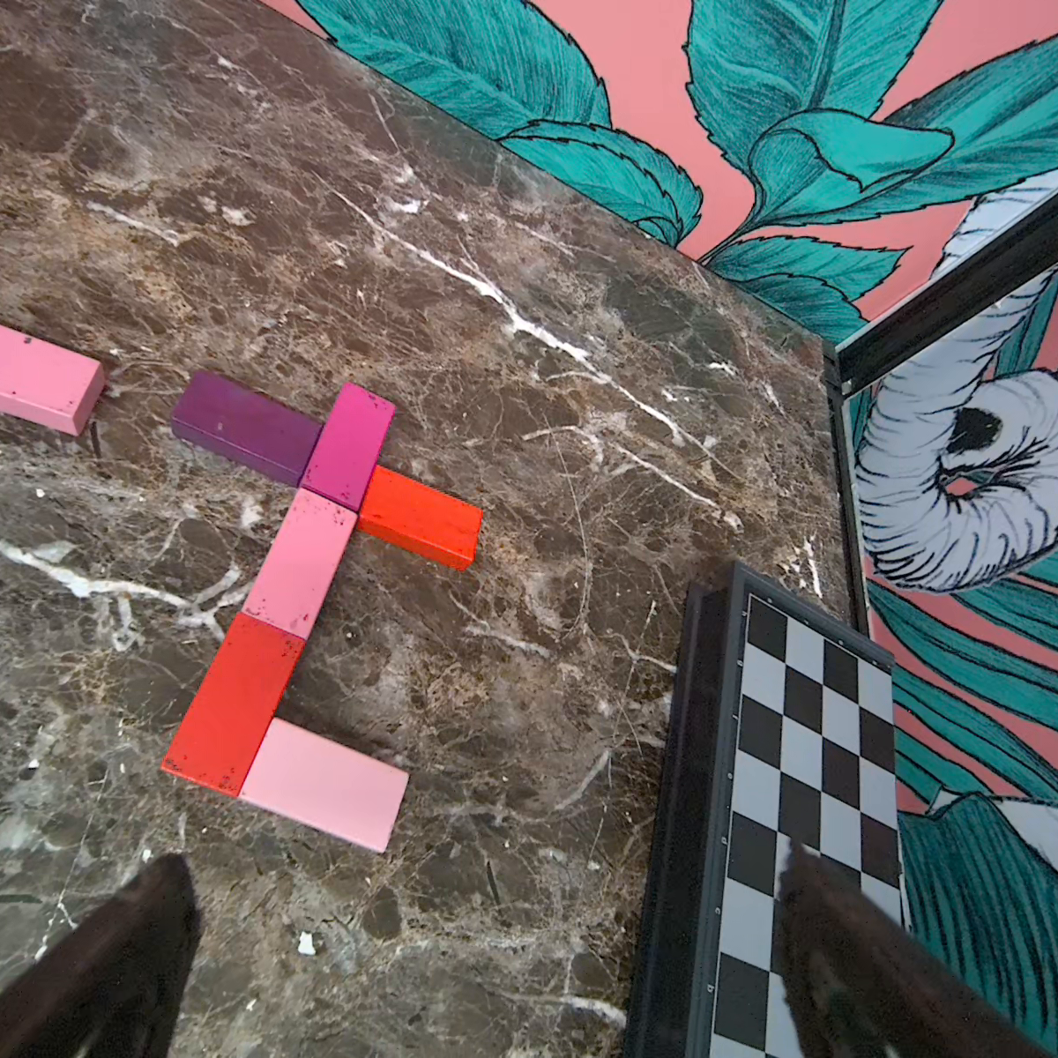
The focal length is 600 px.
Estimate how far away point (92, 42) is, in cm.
32.6
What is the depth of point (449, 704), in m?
0.283
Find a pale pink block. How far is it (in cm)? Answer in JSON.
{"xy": [323, 784], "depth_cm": 23.6}
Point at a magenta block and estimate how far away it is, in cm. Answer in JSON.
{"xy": [352, 438], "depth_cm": 29.3}
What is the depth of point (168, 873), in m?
0.088
